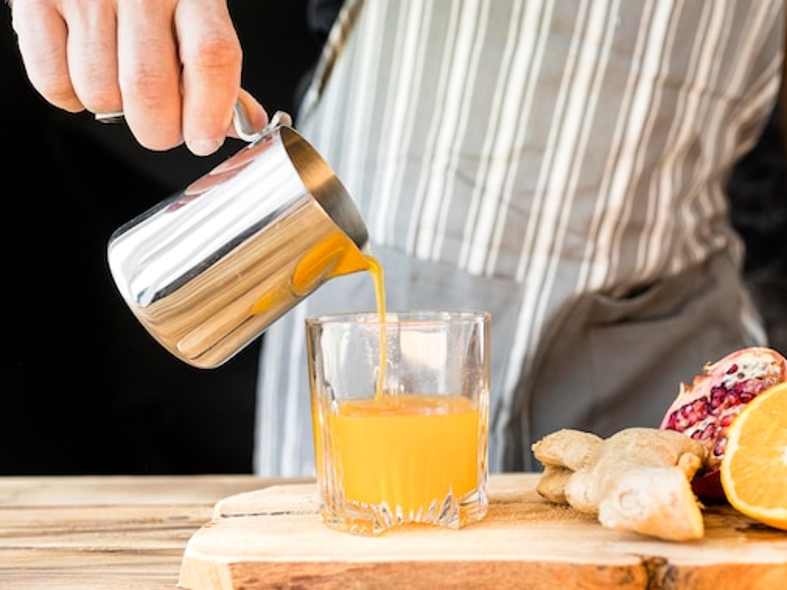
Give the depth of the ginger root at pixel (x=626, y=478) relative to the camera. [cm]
74.6
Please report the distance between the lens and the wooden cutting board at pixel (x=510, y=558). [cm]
73.6
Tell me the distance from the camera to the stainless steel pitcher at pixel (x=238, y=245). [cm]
78.4
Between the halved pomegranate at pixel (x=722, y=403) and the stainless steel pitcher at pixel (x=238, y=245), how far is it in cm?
24.5
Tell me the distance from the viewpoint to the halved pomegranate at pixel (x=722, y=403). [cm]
84.9
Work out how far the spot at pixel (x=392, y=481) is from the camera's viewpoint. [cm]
79.6
